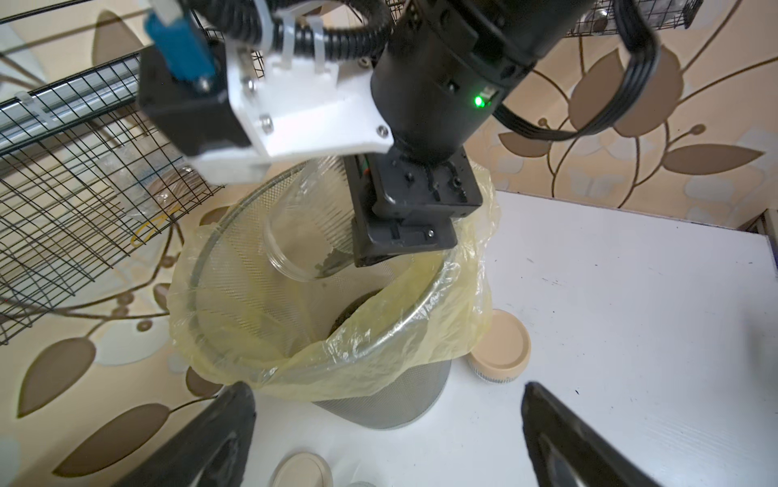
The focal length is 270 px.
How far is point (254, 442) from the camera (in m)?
0.414
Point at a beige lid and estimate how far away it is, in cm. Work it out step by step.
Pixel: (498, 357)
Edges: (486, 379), (520, 321)
Size in the image = sqrt((520 - 486)^2 + (379 - 321)^2) = 67 px
Actual size ≈ 8.4 cm
Depth = focal length * actual size / size in the image = 270 * 8.4 / 67 = 33.9 cm
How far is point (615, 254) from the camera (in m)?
0.475
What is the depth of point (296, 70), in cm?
11.7
